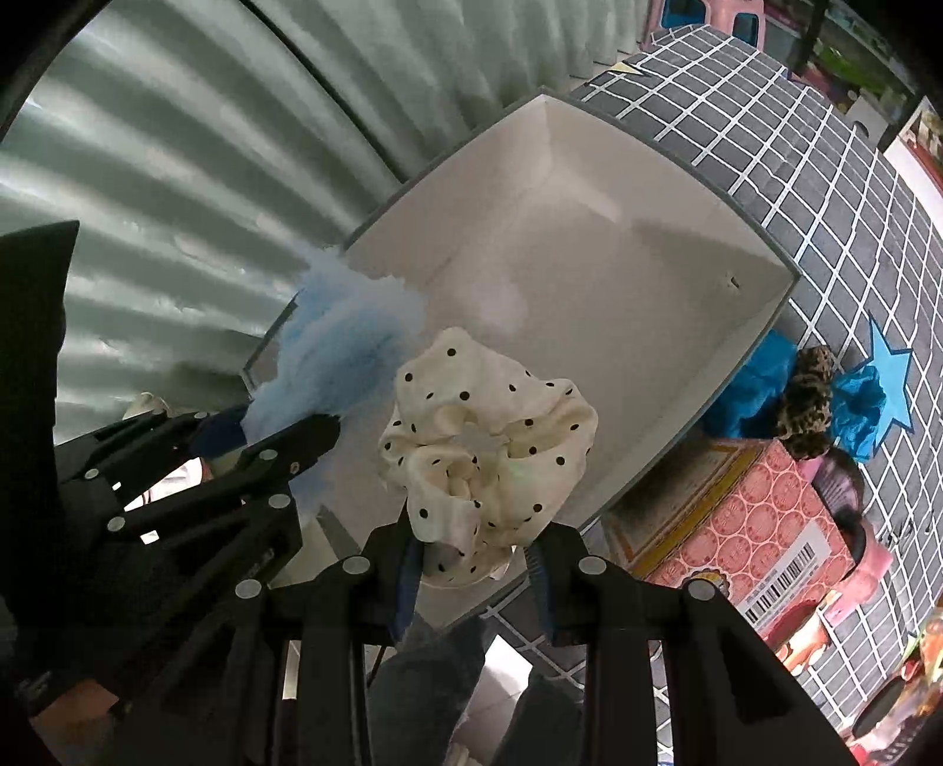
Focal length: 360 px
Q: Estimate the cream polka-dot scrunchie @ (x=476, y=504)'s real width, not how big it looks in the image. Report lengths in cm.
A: Roughly 5.4 cm.
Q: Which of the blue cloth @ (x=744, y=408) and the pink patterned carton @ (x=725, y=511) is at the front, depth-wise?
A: The pink patterned carton.
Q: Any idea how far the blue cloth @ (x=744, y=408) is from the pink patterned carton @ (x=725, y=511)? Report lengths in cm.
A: Roughly 12.6 cm.
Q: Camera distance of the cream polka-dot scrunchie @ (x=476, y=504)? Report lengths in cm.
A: Roughly 8.8 cm.
